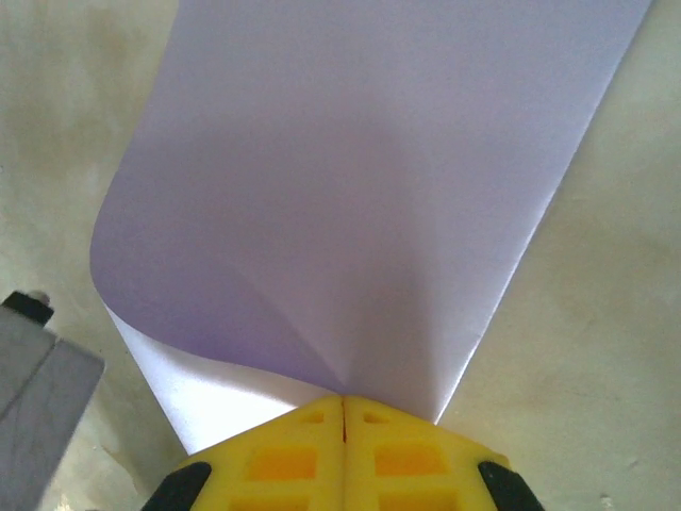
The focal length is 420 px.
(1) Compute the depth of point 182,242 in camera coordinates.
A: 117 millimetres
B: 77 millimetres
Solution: A
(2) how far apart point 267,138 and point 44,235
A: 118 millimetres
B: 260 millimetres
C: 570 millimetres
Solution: A
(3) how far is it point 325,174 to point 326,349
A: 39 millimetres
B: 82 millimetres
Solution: A
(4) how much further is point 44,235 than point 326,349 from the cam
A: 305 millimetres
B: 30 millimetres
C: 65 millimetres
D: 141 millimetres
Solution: C
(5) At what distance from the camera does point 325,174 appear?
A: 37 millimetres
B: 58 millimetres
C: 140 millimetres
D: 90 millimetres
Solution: D
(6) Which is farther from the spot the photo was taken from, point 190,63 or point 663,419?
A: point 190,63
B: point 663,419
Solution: A
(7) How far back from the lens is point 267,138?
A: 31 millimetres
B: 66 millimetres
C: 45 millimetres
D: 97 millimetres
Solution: D
